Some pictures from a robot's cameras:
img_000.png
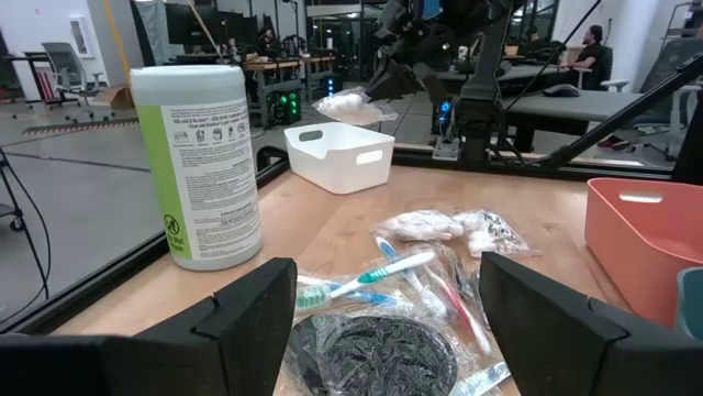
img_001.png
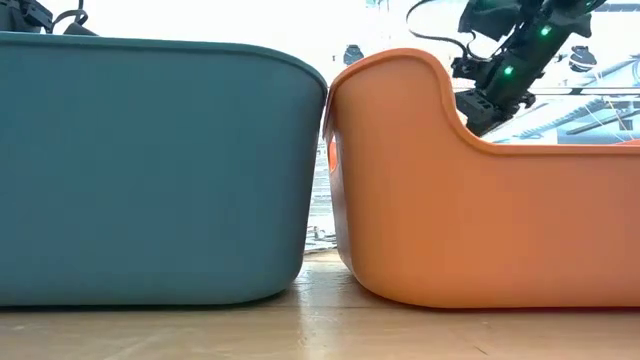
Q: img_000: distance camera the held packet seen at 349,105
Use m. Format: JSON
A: {"answer_m": 0.523}
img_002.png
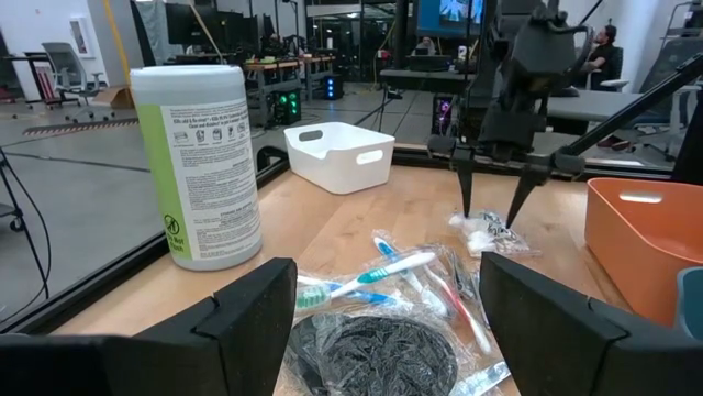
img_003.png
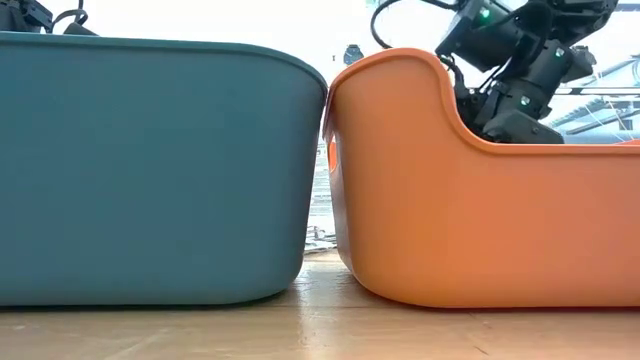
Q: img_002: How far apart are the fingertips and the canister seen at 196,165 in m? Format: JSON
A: {"answer_m": 0.296}
